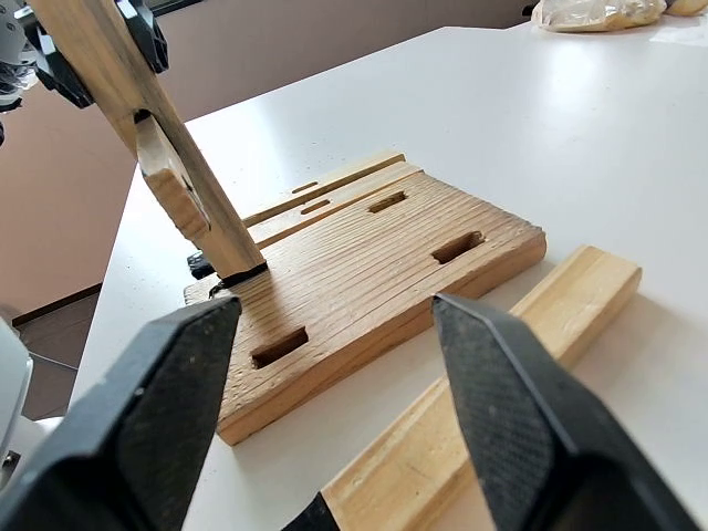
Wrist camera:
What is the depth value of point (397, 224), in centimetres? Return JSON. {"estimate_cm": 25}
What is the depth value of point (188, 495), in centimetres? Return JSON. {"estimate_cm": 7}
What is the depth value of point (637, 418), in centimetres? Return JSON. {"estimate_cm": 15}
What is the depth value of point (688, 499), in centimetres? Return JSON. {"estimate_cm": 13}
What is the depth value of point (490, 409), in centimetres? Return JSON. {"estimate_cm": 7}
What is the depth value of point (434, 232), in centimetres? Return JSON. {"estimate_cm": 23}
